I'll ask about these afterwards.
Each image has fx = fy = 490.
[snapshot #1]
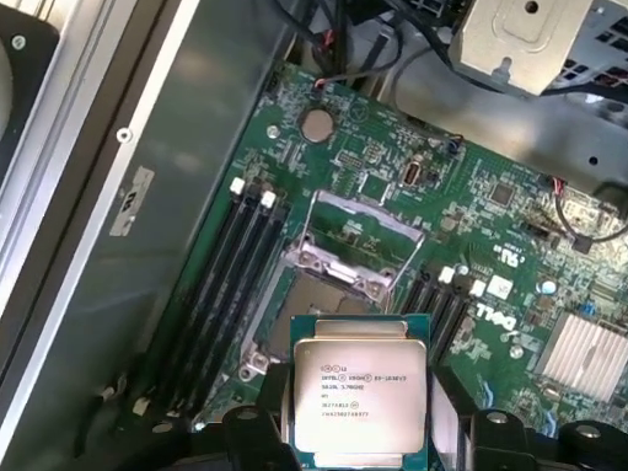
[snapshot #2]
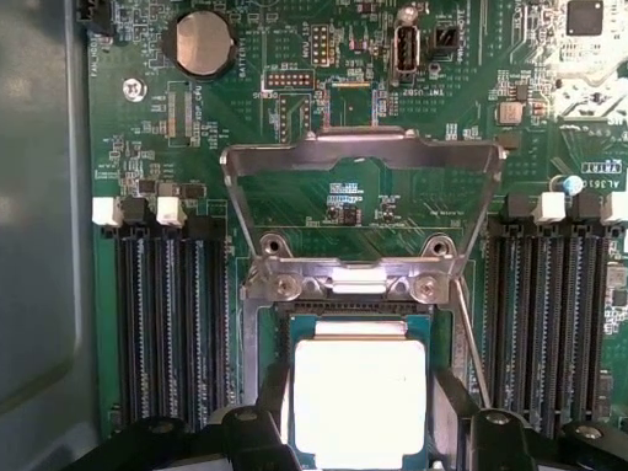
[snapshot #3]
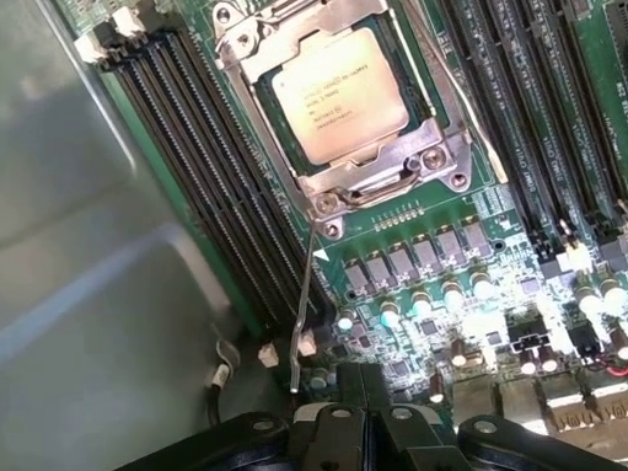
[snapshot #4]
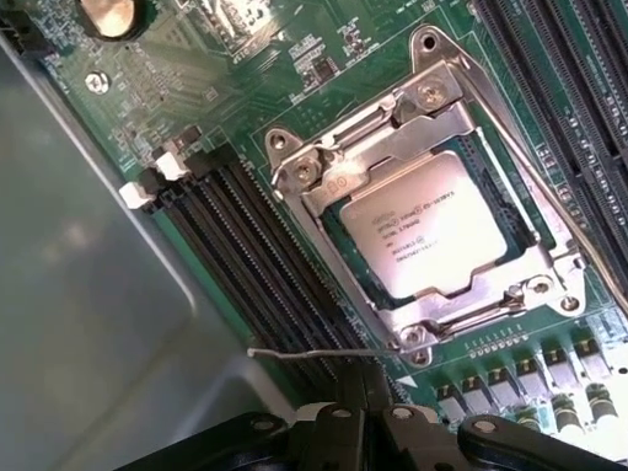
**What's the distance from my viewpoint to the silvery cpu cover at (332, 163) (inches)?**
Approx. 6in.

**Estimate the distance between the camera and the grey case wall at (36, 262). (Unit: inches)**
Approx. 6in.

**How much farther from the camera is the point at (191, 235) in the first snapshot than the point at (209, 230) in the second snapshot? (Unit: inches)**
6in.

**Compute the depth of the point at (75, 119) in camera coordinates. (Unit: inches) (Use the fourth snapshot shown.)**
Approx. 7in.

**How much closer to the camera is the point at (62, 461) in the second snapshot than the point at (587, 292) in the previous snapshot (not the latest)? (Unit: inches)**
1in.

